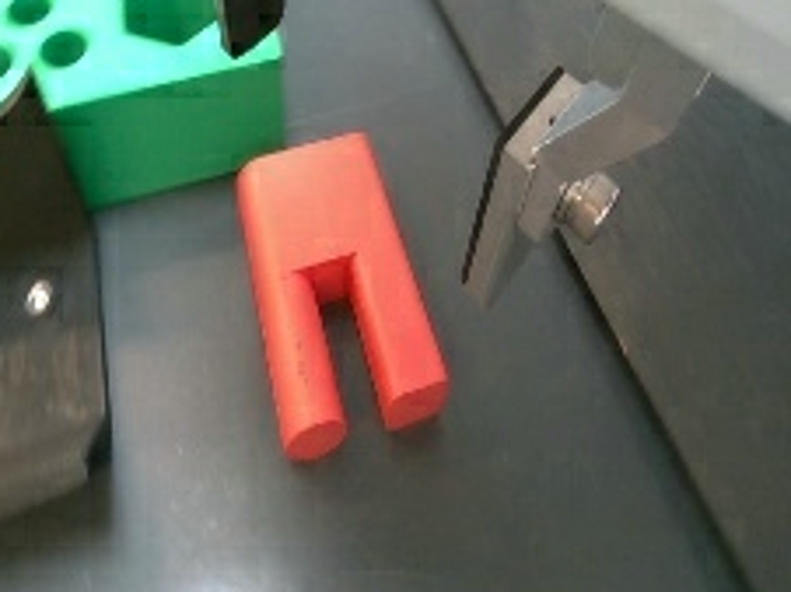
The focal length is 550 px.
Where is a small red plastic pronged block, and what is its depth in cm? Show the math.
Location: (320, 225)
Edges: (259, 317), (412, 266)
Apparent size = sqrt((412 - 259)^2 + (317 - 266)^2) = 161 px
True size ≈ 6.3 cm
Depth = focal length * true size / apparent size = 550 * 6.3 / 161 = 21.5 cm
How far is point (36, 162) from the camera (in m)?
0.215
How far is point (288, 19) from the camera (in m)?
0.334
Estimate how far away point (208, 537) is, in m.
0.195
